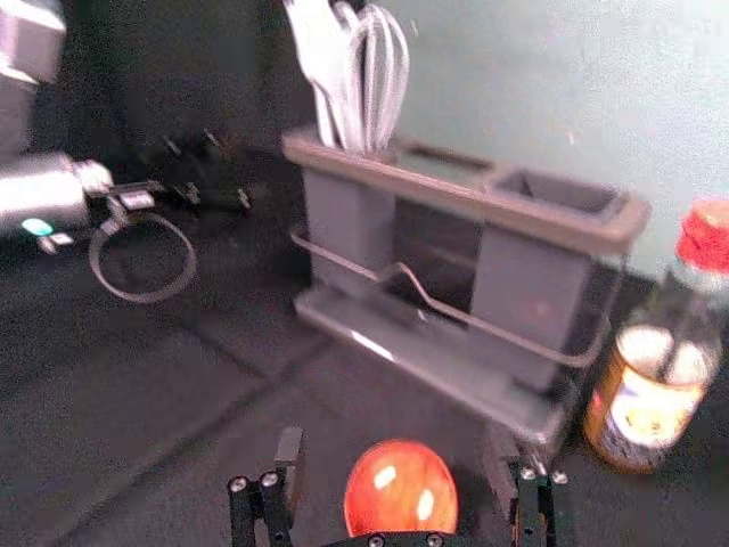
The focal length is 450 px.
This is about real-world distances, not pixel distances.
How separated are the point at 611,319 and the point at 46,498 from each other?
1.485 ft

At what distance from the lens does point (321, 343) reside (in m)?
0.382

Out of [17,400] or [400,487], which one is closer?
[400,487]

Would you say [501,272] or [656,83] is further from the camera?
[656,83]

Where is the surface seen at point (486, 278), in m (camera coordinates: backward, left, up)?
(-0.274, -0.075, -0.002)

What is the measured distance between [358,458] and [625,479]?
16.8 cm

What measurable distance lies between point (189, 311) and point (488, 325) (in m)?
0.278

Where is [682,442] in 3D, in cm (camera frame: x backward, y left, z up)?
(-29.9, -21.5, -11.3)

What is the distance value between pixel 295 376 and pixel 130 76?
63.3 centimetres

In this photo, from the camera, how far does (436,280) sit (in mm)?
467

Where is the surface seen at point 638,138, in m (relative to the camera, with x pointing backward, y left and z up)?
(-0.672, -0.415, 0.206)

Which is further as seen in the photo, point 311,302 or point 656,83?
point 656,83

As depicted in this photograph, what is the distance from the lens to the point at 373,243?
346 mm

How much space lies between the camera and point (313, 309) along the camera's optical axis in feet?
1.300

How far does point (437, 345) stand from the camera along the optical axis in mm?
371

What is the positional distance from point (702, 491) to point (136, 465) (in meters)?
0.358

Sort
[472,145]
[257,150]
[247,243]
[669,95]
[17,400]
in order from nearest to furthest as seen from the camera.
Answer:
[17,400]
[247,243]
[669,95]
[257,150]
[472,145]

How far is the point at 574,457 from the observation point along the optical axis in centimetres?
29.0

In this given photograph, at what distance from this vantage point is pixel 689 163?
0.644 m

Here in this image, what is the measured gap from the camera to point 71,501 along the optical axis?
0.903ft

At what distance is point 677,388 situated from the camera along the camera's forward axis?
0.762ft

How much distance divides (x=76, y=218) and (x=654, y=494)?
459mm

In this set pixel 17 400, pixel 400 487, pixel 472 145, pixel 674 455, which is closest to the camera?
pixel 400 487
